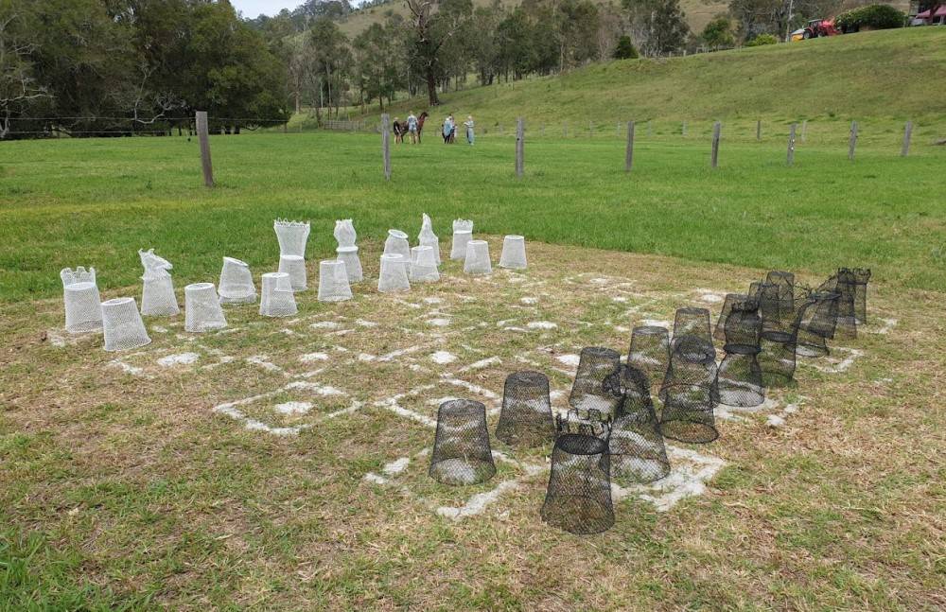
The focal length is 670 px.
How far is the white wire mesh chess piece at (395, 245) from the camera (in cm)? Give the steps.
Edge pixels: (389, 229), (408, 258)
Actual size ~ 36.8 cm
Size in the image = sqrt((408 - 389)**2 + (258 - 229)**2) = 35 px
Depth = focal length * actual size / size in the image = 670 * 36.8 / 35 = 704.5 cm
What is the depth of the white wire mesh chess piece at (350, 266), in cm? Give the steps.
Edge pixels: (346, 246), (354, 283)
Actual size ~ 38.3 cm
Size in the image = sqrt((354 - 346)**2 + (283 - 246)**2) = 38 px
Depth = focal length * actual size / size in the image = 670 * 38.3 / 38 = 675.3 cm
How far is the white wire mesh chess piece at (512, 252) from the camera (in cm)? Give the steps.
Edge pixels: (513, 235), (513, 269)
Actual size ~ 39.2 cm
Size in the image = 269 - 235 = 34 px
Depth = focal length * actual size / size in the image = 670 * 39.2 / 34 = 772.5 cm
